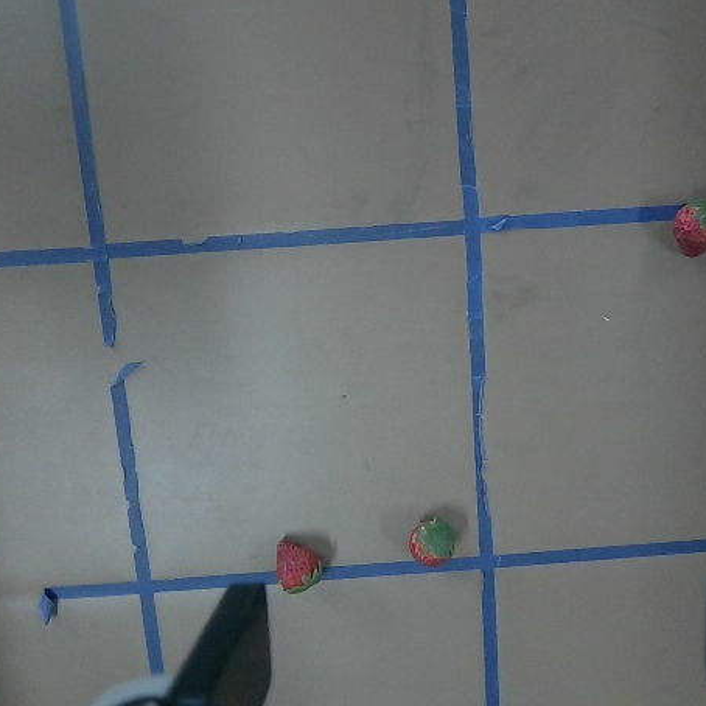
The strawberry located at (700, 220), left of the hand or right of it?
right

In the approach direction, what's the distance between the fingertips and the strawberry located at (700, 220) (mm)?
around 302 millimeters

